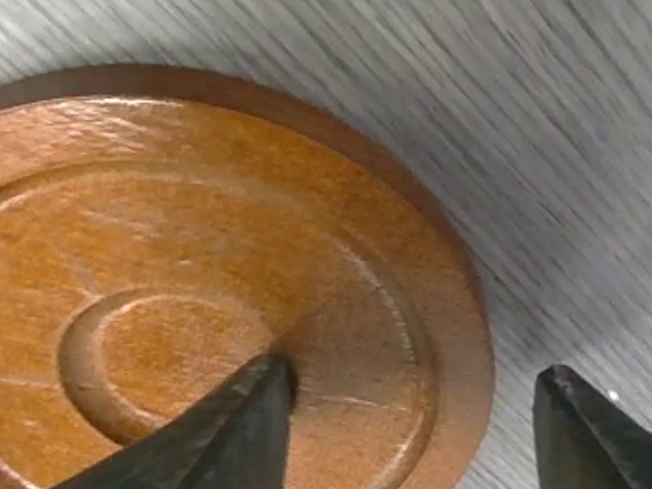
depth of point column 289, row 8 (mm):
118
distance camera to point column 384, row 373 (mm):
142
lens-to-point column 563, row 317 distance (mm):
144
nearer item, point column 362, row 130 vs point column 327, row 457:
point column 362, row 130
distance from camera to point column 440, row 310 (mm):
134
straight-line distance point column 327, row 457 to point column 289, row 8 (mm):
80
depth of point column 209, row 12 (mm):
119
